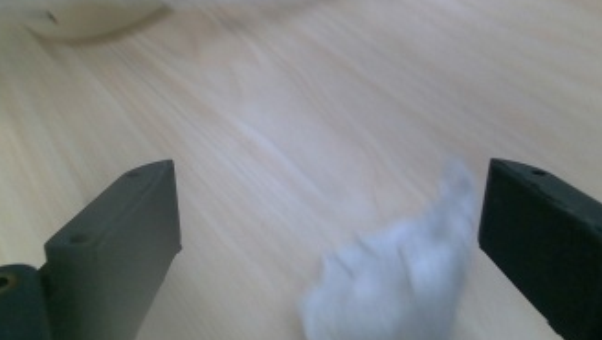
From the camera, how far is the crumpled white tissue wad @ (397, 309)?
4.8 inches
Determine whether point (529, 238) is positioned farther from the camera than point (529, 87). True or false?
False
Range to point (399, 153)?
7.2 inches
Point (90, 61) — depth?
9.4 inches
What's the distance to point (61, 127) from the camera position?
8.5 inches
